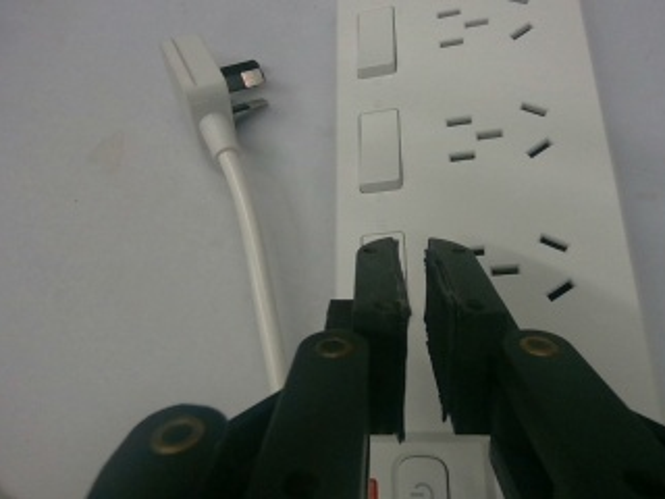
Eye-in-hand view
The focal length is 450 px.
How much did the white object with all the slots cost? I can't tell its price from a photo.
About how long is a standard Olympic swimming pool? 50 metres
Distance of the surface at (258, 150) from the lens? A rough figure will do. Use a full sentence. The estimated depth of the surface at (258, 150) from the camera is 0.20 m.
Looking at this photo, is the plug near (204, 80) farther from the camera than the surface at (560, 265)? True or false? true
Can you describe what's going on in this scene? A dark gripper with two jaws reaches over a white power strip that has rows of sockets and switches. To the left, a white plug with its cord lies on a plain pale surface.
Could you estimate how far the surface at (412, 468) is from the camera? A rough figure will do. Use a full sentence. The image puts the surface at (412, 468) at a depth of 0.12 m.
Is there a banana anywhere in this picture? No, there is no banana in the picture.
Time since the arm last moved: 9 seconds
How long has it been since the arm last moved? It has been 9 seconds since the arm last moved.
Tell me the distance from the viewpoint to the strip near (493, 134). A rough figure will do. Use a full sentence. The distance between the lens and the strip near (493, 134) is 0.14 m.
